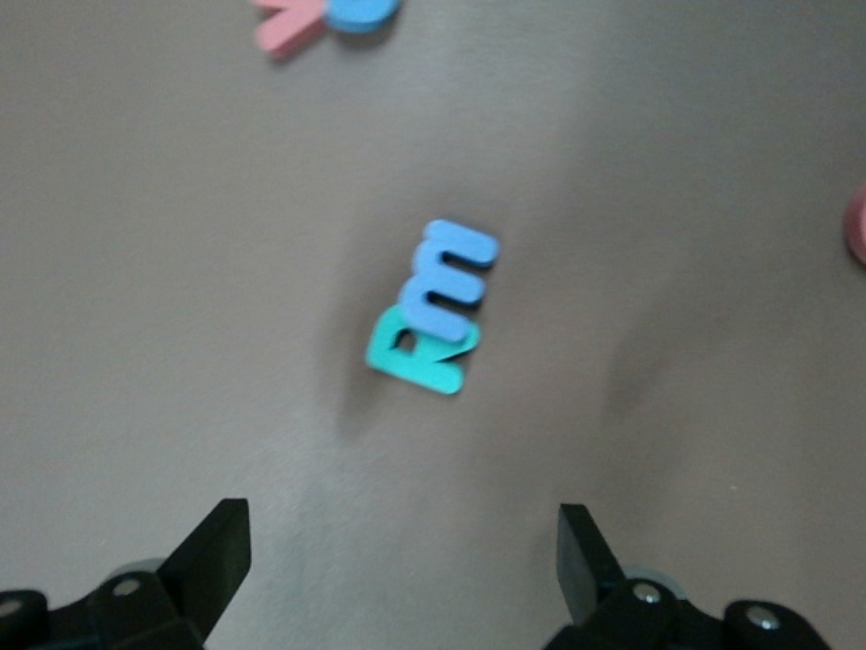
The fingertips will meet the blue letter at pixel (453, 279) after a gripper-frame move of 1.6 centimetres to the right, 7.8 centimetres up and 1.3 centimetres forward.
